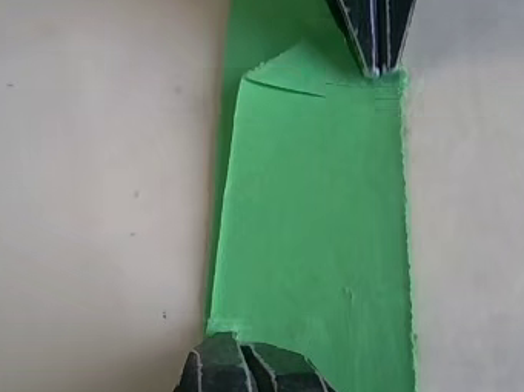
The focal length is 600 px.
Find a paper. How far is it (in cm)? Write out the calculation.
Position in the image: (311, 266)
Endpoints: (222, 191), (403, 184)
Size in the image = sqrt((403 - 222)^2 + (191 - 184)^2) = 181 px
Physical size: about 3.4 cm
Distance from the camera = focal length * physical size / size in the image = 600 * 3.4 / 181 = 11.3 cm
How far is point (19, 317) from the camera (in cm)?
11.2
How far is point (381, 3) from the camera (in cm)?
11.6
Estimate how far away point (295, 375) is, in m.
0.082
